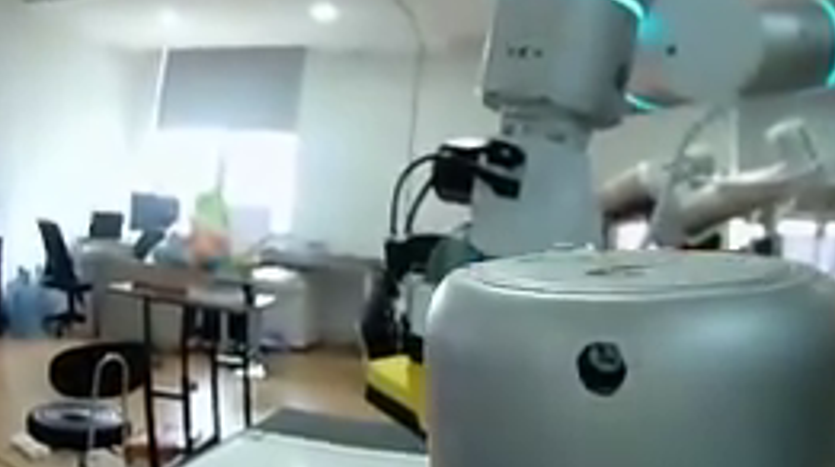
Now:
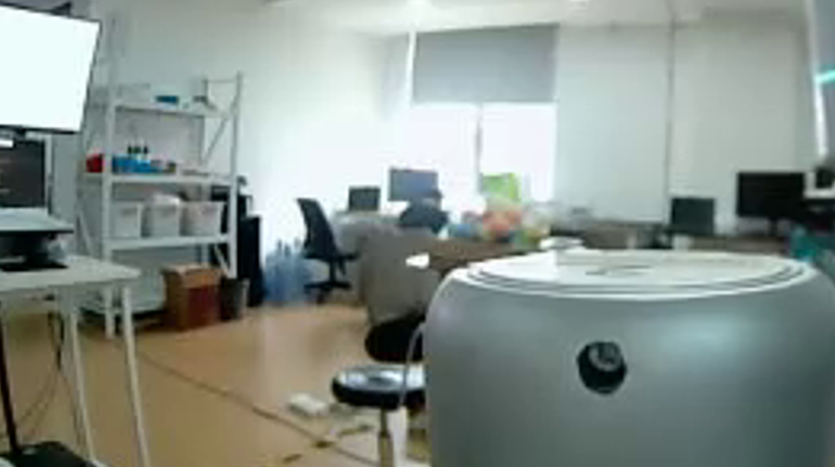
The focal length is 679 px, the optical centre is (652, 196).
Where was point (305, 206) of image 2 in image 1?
[45, 229]
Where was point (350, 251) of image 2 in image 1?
[87, 280]
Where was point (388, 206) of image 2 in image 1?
[129, 234]
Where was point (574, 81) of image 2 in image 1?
[318, 110]
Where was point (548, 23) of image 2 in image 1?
[296, 46]
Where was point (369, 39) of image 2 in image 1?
[121, 53]
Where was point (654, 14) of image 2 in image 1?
[400, 41]
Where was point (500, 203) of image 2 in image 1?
[207, 227]
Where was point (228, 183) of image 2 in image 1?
out of view
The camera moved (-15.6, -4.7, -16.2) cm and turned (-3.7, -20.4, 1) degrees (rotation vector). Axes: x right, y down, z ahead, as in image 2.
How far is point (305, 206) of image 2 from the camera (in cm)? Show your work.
Match in image 1: (45, 229)
Lens distortion: too large to triangulate
Estimated depth ≈ 483.8 cm
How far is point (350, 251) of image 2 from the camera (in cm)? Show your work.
Match in image 1: (87, 280)
Lens distortion: too large to triangulate
Estimated depth ≈ 524.5 cm
